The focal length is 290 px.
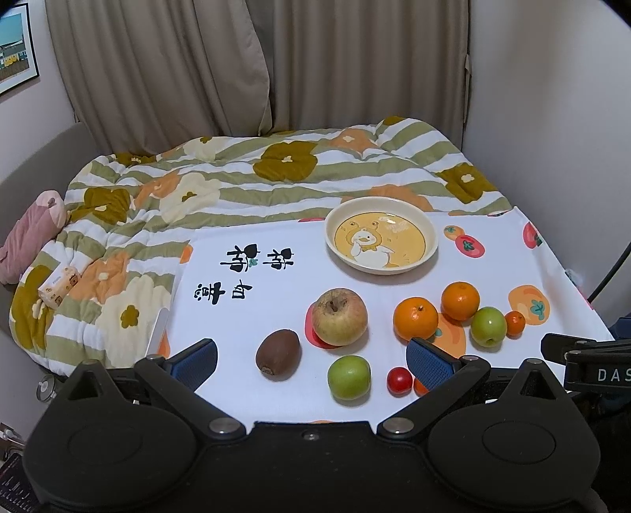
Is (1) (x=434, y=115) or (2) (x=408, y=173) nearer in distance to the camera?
(2) (x=408, y=173)

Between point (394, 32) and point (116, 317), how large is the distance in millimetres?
1615

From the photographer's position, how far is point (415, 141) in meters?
1.11

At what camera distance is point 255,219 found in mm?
915

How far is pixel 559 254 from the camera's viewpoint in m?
0.79

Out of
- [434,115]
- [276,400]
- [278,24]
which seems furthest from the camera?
[434,115]

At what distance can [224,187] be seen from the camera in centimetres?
100.8

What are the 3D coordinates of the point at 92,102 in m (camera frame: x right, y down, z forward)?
(-1.224, -0.961, 1.080)

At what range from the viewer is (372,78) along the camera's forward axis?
1.21 m

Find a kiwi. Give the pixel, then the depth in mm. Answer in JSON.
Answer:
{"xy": [277, 354], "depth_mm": 345}

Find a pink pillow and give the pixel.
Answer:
(32, 233)

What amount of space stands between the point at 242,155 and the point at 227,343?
1034mm

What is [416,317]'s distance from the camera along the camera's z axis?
1.160 ft

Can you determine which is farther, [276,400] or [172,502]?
[276,400]

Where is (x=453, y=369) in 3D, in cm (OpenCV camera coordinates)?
(5.2, 3.5, 9.5)

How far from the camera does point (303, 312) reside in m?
0.42

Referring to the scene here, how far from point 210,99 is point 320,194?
83.7cm

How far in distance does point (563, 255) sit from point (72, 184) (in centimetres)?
205.8

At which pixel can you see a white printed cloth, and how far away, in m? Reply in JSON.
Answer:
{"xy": [276, 300], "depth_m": 0.445}

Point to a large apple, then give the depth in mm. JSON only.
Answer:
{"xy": [340, 317], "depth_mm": 346}

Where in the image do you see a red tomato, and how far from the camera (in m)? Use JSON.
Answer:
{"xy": [399, 380], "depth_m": 0.318}

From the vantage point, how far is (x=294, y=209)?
0.92 meters

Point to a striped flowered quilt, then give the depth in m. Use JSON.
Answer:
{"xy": [237, 174], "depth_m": 1.075}
